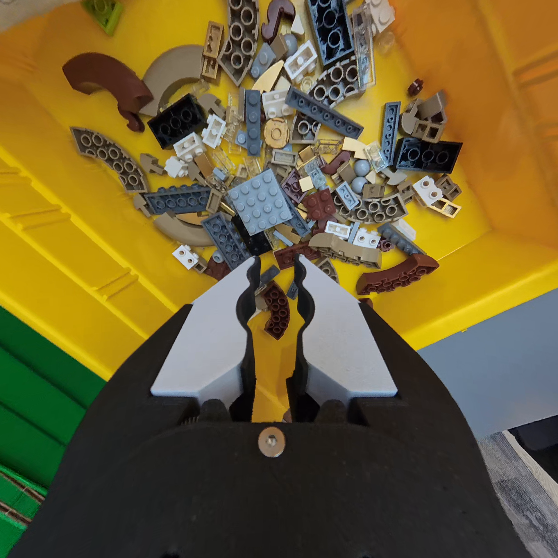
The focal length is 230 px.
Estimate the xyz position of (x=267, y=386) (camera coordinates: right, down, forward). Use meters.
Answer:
(-0.009, 0.082, 0.177)

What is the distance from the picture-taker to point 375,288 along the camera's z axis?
0.572 feet

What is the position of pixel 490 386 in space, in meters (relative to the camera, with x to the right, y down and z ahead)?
(0.196, 0.099, 0.216)

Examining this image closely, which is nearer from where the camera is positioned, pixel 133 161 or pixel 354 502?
pixel 354 502

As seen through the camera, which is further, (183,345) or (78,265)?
(78,265)

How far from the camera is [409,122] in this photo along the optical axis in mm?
130

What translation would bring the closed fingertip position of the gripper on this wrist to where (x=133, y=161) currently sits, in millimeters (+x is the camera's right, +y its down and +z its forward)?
(-95, -63, 0)

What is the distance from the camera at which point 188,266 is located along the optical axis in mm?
172

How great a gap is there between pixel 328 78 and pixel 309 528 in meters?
0.18

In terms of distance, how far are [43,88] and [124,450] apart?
214mm

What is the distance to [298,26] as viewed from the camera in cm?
11.7

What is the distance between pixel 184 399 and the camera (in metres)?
0.06

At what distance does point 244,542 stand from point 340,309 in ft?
0.22

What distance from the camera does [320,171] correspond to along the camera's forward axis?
147 mm

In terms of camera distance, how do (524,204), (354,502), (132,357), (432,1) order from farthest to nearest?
1. (524,204)
2. (432,1)
3. (132,357)
4. (354,502)

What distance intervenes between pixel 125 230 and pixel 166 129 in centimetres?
6.8

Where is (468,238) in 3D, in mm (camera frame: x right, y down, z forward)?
(130, -28, 161)

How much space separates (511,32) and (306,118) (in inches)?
3.36

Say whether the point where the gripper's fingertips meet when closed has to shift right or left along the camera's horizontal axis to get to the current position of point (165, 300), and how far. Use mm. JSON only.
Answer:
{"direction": "left", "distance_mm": 71}

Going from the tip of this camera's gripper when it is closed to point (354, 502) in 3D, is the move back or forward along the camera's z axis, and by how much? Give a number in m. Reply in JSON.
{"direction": "back", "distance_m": 0.111}

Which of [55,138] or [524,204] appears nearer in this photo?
[524,204]

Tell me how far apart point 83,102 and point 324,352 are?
0.20 metres

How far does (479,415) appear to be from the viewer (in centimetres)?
23.3

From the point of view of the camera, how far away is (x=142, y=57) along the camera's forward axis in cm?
13.5

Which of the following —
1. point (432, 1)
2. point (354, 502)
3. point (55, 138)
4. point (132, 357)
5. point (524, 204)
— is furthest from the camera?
point (55, 138)

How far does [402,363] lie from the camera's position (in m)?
0.07

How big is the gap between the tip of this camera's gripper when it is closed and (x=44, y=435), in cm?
20.5
